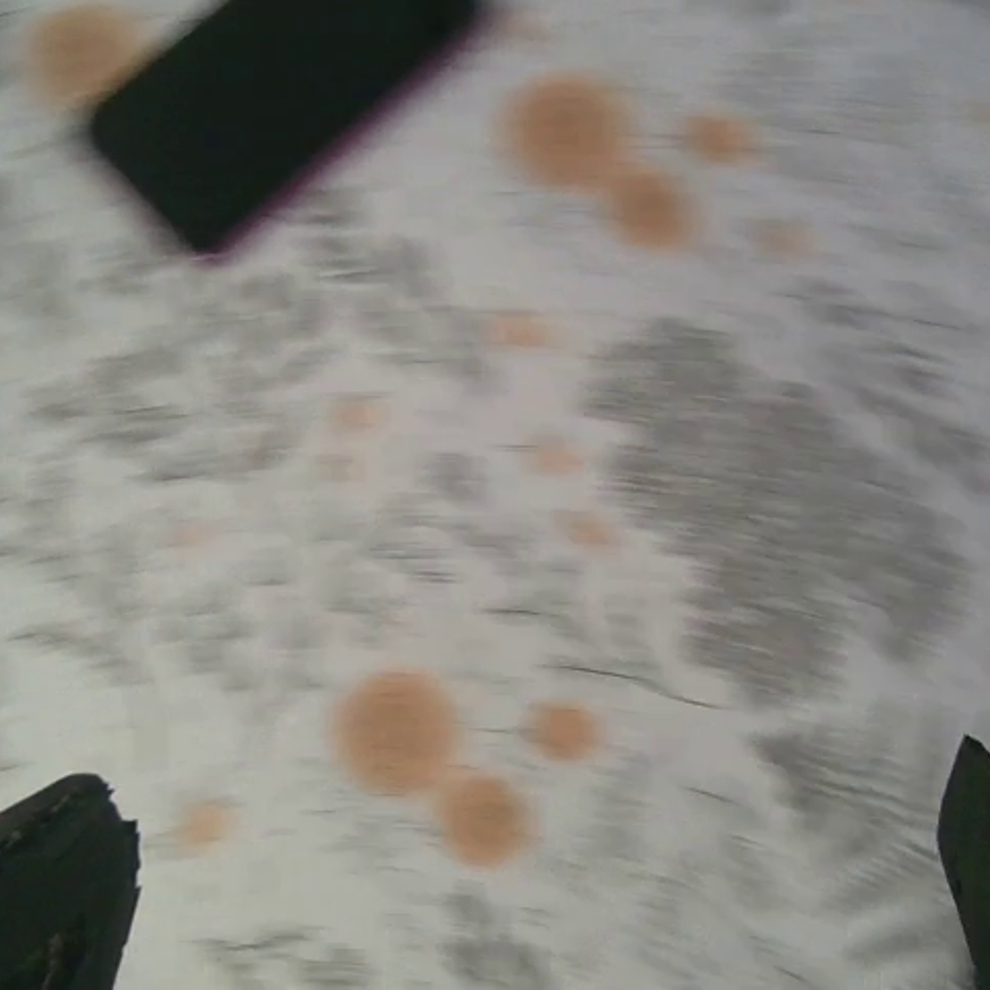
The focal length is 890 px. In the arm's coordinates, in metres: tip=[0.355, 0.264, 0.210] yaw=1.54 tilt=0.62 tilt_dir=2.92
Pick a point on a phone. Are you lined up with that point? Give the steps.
Phone: at (246, 104)
Where the gripper would land if it went straight down: (485, 705)
Error right in the image ≈ -0.085 m
Error up in the image ≈ 0.205 m
Image right, in the arm's axes = (cos(yaw), sin(yaw)) = (cos(1.54), sin(1.54)) = (0.031, 1.000)
Image up, in the arm's axes = (-sin(yaw), cos(yaw)) = (-1.000, 0.031)
Move = error right * image right + error up * image up = -0.085 * (0.031, 1.000) + 0.205 * (-1.000, 0.031) = (-0.208, -0.079) m
Target = tip + move = (0.355, 0.264) + (-0.208, -0.079) = (0.147, 0.185) m
Length of the move = sqrt((-0.208)^2 + (-0.079)^2) = 0.222 m
Lined up (within 0.02 m)? 0.222 >= 0.02, so no
